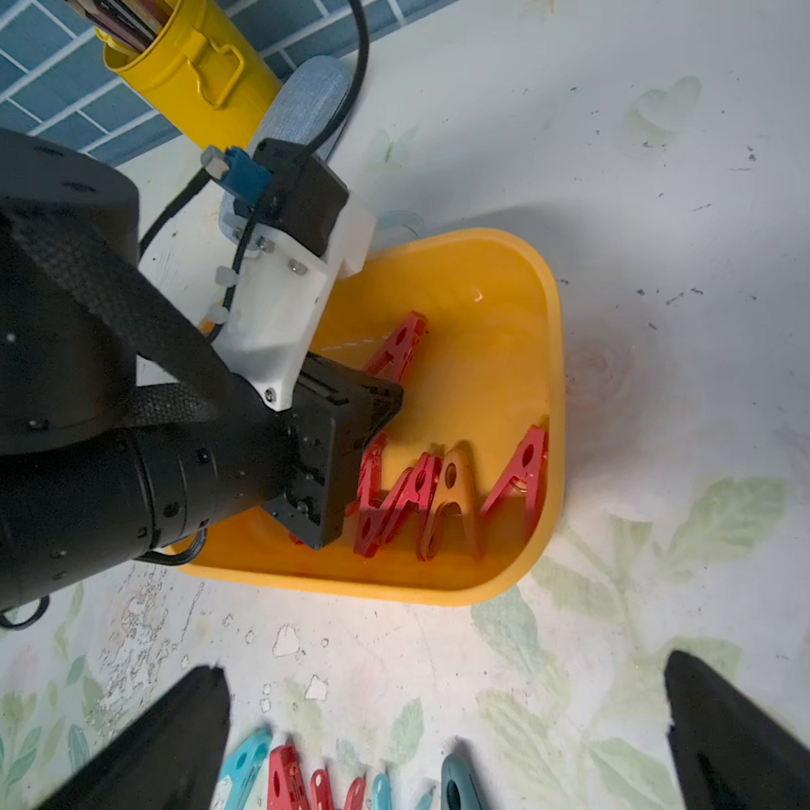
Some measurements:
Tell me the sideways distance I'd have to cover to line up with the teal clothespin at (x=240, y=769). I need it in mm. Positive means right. -117
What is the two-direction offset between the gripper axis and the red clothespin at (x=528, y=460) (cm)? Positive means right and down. (5.0, 3.9)
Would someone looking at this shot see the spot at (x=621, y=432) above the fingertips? yes
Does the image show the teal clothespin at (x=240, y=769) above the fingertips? no
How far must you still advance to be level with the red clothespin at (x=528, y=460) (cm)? 14.7
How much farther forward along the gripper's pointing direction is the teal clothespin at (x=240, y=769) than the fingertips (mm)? 94
